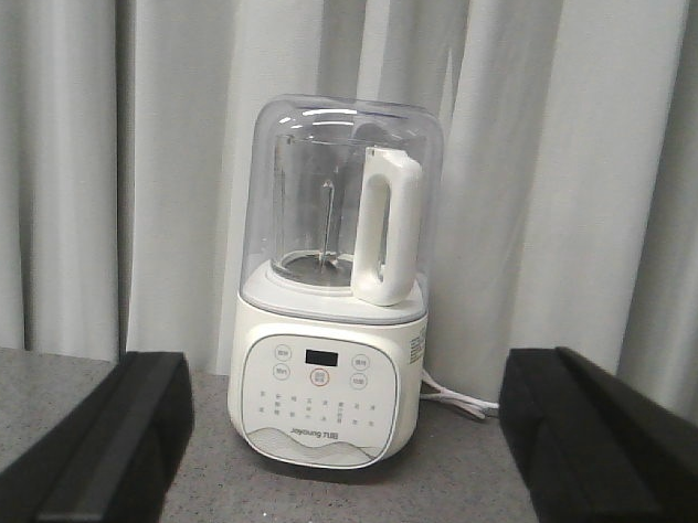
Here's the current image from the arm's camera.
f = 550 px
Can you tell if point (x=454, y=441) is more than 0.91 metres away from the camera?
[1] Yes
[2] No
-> 2
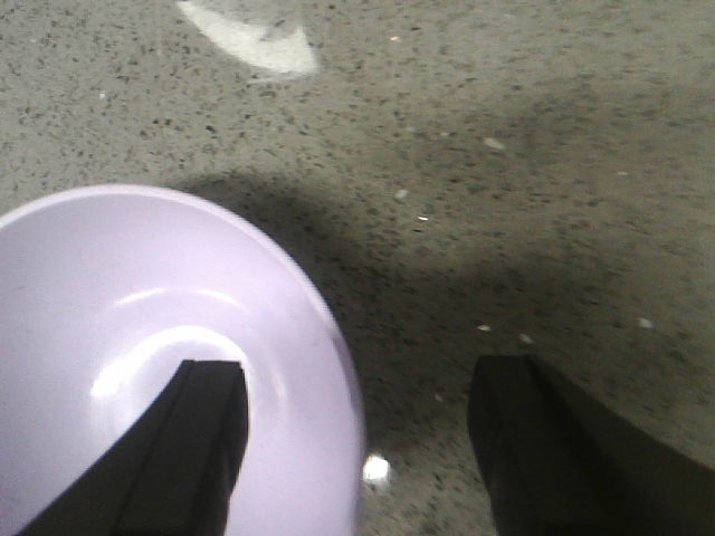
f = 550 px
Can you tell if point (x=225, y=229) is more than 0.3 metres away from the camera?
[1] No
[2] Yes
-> 1
